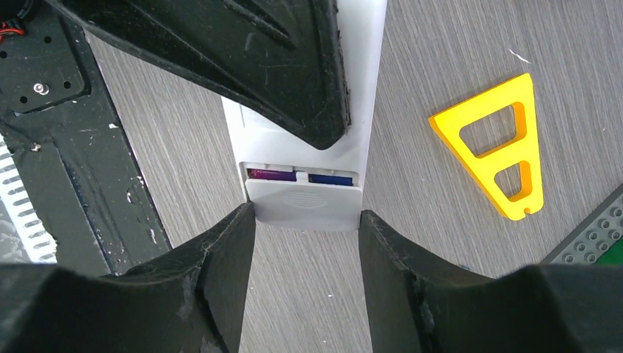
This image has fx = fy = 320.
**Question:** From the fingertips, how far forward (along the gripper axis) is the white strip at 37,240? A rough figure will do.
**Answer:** Approx. 6 cm

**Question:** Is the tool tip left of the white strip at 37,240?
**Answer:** No

